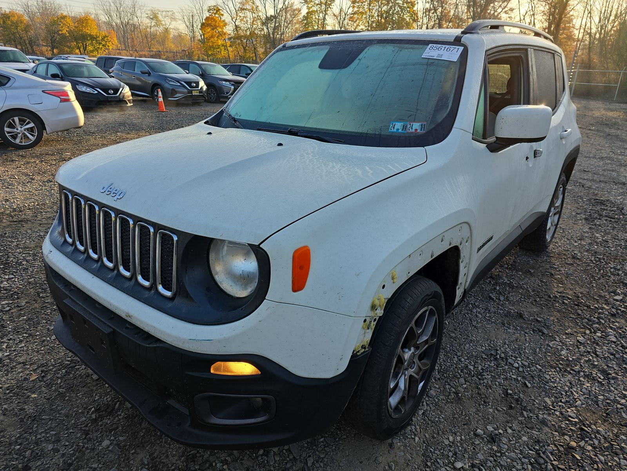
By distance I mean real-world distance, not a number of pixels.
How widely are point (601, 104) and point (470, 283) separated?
23910mm

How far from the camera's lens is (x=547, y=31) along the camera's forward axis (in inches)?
1120

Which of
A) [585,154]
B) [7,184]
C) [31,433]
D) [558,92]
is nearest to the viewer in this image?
[31,433]

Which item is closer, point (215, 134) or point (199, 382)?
point (199, 382)

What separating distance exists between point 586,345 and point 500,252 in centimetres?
88

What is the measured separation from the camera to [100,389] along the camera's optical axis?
2.40 m

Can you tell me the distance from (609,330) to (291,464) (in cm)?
258

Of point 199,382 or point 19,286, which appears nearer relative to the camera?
point 199,382

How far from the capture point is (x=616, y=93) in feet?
75.0

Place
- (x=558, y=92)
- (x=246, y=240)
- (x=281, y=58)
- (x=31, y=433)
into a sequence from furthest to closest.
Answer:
(x=558, y=92)
(x=281, y=58)
(x=31, y=433)
(x=246, y=240)

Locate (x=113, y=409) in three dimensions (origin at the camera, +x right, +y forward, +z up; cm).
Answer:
(-106, 226, -92)

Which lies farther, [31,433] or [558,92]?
[558,92]

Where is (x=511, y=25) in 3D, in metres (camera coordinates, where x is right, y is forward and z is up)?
(1.38, 2.97, 1.46)

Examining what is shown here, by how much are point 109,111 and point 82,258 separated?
44.6 ft

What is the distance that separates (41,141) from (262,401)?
9505 mm

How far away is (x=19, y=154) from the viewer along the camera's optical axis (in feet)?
25.2

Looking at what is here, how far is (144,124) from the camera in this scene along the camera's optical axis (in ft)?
36.9

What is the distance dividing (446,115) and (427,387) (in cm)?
145

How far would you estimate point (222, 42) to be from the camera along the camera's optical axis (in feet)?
135

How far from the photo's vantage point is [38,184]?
604 centimetres

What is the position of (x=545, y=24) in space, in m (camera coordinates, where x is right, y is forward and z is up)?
(16.69, 30.70, 15.16)

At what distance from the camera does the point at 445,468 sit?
2014 millimetres

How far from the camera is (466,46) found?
2445 mm
